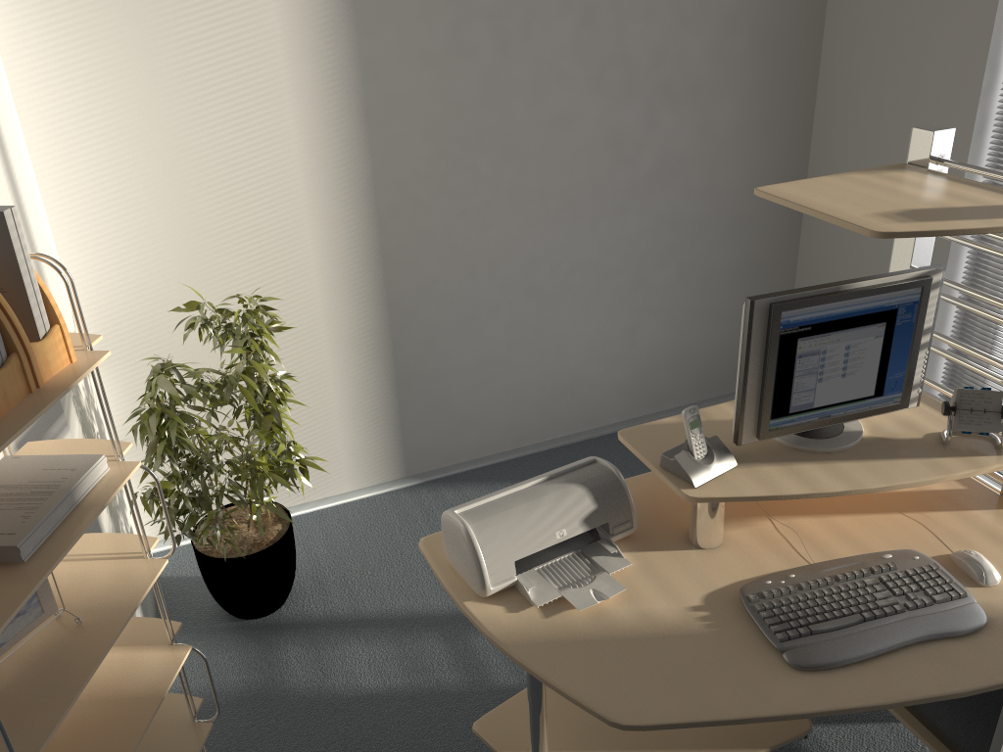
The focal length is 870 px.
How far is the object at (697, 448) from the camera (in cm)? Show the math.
Opposite edges: (683, 410), (728, 470)
Real size ~ 17.8 cm
Size in the image = sqrt((728 - 683)**2 + (470 - 410)**2) = 75 px
Distance = focal length * real size / size in the image = 870 * 17.8 / 75 = 206.5 cm
